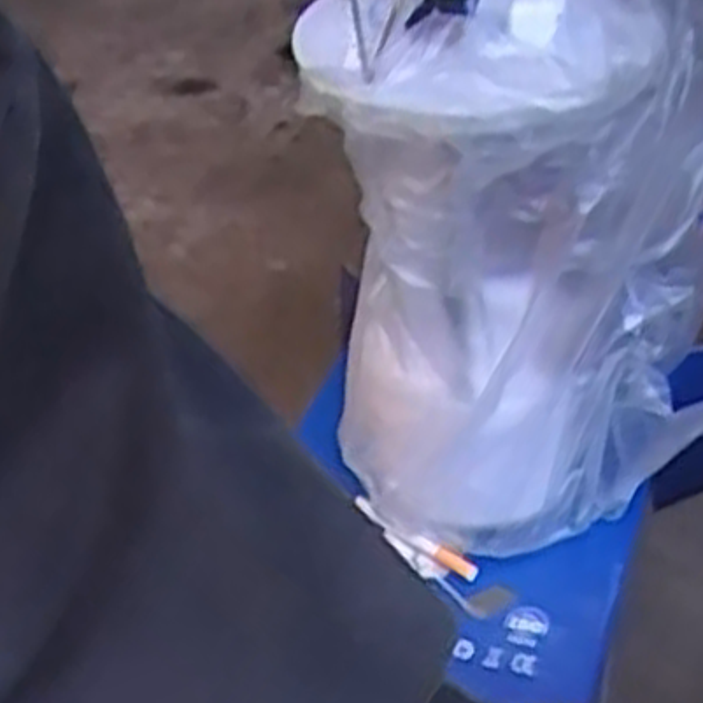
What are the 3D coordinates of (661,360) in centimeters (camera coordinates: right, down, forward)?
(16.2, 0.5, 67.6)

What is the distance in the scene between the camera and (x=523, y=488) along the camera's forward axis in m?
0.689

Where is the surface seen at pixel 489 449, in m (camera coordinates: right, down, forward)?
(0.072, 0.051, 0.686)

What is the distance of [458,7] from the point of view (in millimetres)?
541

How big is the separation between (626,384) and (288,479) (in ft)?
1.409

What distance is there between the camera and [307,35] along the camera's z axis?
0.569m

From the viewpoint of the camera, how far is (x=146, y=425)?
222 millimetres

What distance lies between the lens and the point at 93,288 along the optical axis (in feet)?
0.743

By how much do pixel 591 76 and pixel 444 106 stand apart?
0.061m

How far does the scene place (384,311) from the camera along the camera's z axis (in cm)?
63.9

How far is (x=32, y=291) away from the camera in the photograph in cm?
21.8

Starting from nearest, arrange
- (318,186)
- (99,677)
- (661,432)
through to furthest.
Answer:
(99,677), (661,432), (318,186)

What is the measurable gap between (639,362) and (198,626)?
476mm

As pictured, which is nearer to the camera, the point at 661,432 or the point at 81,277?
the point at 81,277

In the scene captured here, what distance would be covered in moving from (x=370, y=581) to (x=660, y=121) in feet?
1.208

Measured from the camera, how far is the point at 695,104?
576mm

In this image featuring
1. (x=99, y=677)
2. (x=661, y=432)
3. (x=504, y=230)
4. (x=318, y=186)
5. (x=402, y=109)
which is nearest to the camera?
(x=99, y=677)

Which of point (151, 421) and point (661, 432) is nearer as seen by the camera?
point (151, 421)

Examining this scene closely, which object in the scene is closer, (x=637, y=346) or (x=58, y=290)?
(x=58, y=290)

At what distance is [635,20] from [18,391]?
39.9 centimetres

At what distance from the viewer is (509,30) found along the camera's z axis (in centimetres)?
53.9

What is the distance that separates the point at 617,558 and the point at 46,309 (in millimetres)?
607

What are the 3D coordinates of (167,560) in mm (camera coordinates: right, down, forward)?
(-30, 35, 224)
